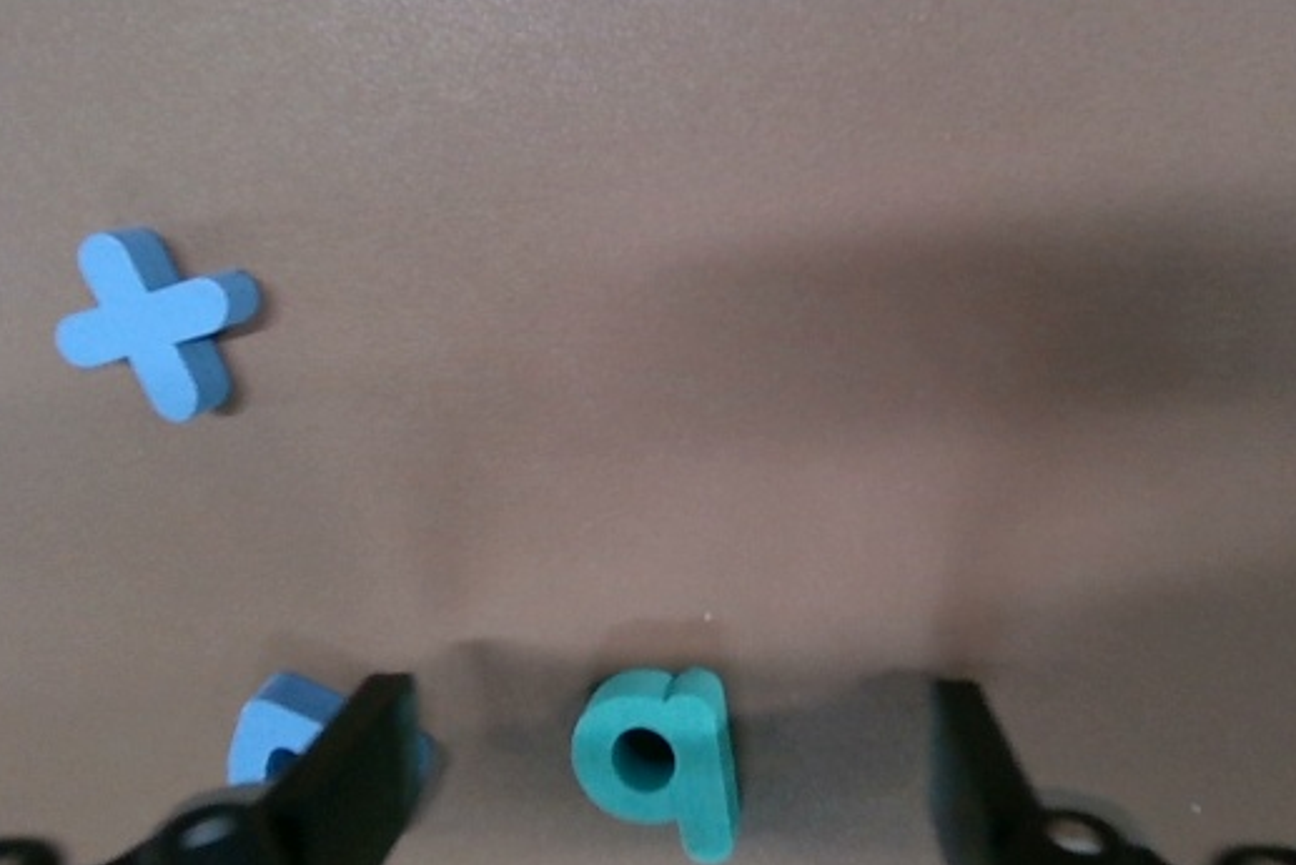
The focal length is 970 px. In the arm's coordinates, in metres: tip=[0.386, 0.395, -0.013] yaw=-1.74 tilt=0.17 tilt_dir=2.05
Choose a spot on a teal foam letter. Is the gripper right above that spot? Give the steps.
Teal foam letter: pixel (653, 753)
Where the gripper would land: (681, 710)
Offset right in the image ≈ -0.005 m
Offset up in the image ≈ -0.006 m
Image right, in the arm's axes = (cos(yaw), sin(yaw)) = (cos(-1.74), sin(-1.74)) = (-0.168, -0.986)
Image up, in the arm's axes = (-sin(yaw), cos(yaw)) = (0.986, -0.168)
Move = offset right · image right + offset up · image up = -0.005 · (-0.168, -0.986) + (-0.006) · (0.986, -0.168) = (-0.005, 0.006) m
New position = tip + move = (0.386, 0.395) + (-0.005, 0.006) = (0.381, 0.401) m
Distance to move = √((-0.005)² + 0.006²) = 0.008 m
Lined up (within 0.02 m)? 0.008 < 0.02, so yes
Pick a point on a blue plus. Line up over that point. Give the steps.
Blue plus: pixel (151, 322)
Where the gripper would land: (681, 710)
Offset right in the image ≈ -0.077 m
Offset up in the image ≈ 0.069 m
Image right, in the arm's axes = (cos(yaw), sin(yaw)) = (cos(-1.74), sin(-1.74)) = (-0.168, -0.986)
Image up, in the arm's axes = (-sin(yaw), cos(yaw)) = (0.986, -0.168)
Move = offset right · image right + offset up · image up = -0.077 · (-0.168, -0.986) + 0.069 · (0.986, -0.168) = (0.081, 0.064) m
New position = tip + move = (0.386, 0.395) + (0.081, 0.064) = (0.467, 0.459) m
Distance to move = √(0.081² + 0.064²) = 0.103 m
Lined up before the move (within 0.02 m)? 0.103 ≥ 0.02, so no
